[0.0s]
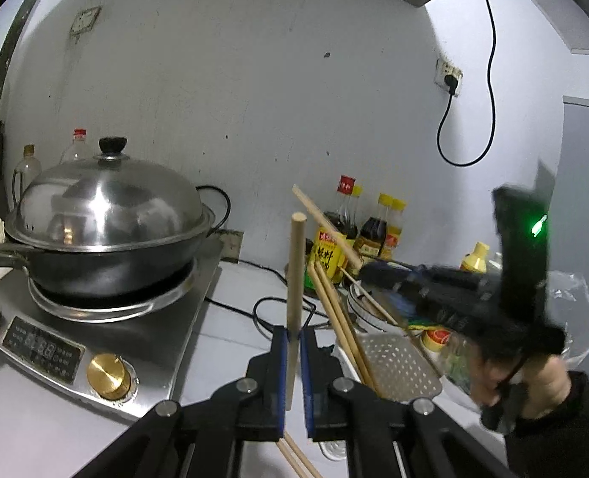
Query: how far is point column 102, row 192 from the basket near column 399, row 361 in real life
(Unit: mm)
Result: 387
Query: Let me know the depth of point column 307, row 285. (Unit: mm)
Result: 547
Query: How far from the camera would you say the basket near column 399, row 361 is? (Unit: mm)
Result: 264
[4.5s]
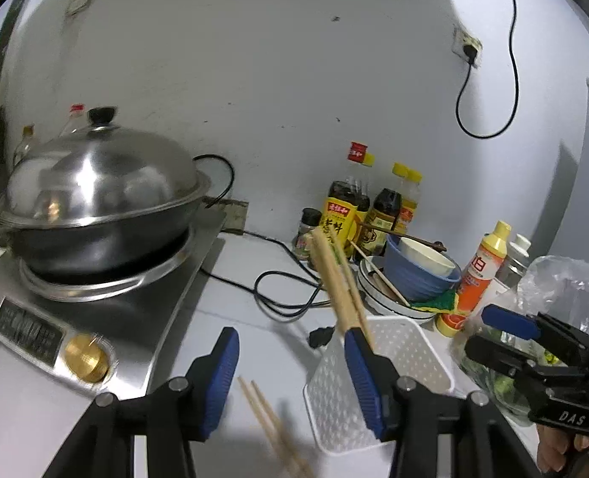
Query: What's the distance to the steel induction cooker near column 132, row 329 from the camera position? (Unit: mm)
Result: 198
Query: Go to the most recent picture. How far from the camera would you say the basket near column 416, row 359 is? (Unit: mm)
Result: 230
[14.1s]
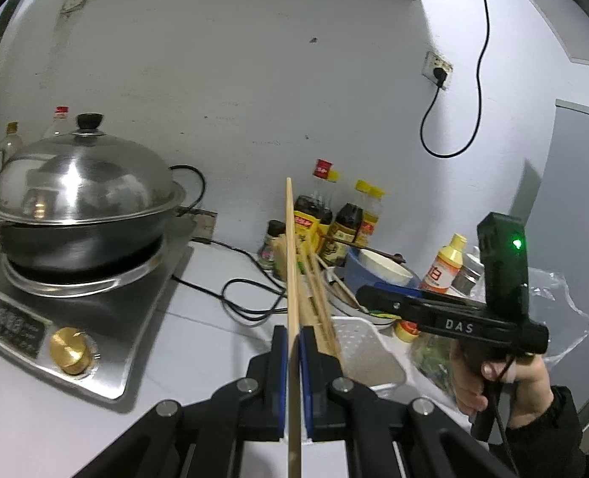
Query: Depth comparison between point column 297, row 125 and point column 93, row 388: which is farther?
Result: point column 297, row 125
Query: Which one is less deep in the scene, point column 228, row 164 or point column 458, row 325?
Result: point column 458, row 325
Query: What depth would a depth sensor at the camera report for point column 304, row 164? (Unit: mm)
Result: 588
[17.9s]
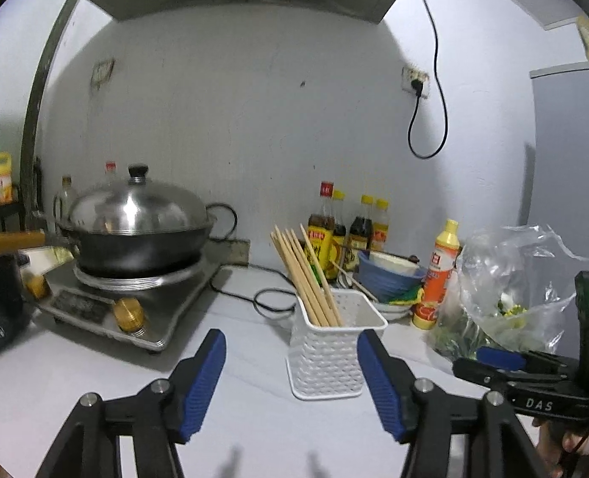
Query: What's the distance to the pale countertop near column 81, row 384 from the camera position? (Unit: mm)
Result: 215
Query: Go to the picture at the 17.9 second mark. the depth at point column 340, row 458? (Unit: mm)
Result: 199
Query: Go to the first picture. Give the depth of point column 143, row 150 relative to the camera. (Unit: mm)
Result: 512
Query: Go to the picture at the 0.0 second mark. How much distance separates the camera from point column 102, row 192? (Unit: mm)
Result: 222
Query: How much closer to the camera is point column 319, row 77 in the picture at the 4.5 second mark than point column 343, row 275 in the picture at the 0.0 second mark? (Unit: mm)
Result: 139
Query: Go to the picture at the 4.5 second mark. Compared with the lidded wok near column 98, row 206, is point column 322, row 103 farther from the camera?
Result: yep
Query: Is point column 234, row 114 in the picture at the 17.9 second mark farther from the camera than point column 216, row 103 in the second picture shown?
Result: yep
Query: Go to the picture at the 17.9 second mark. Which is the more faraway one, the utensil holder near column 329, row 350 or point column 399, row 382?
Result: utensil holder near column 329, row 350
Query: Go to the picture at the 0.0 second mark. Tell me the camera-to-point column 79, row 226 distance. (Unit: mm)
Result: 195
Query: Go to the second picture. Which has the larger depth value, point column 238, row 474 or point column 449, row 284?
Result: point column 449, row 284
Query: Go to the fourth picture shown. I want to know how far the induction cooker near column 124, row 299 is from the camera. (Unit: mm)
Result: 277
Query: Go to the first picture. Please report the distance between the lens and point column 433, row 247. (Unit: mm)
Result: 690
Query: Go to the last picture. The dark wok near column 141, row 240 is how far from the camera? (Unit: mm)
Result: 327
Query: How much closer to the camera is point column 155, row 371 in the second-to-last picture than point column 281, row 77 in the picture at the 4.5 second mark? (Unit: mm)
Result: 216
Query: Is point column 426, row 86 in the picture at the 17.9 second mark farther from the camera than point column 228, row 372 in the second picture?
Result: yep
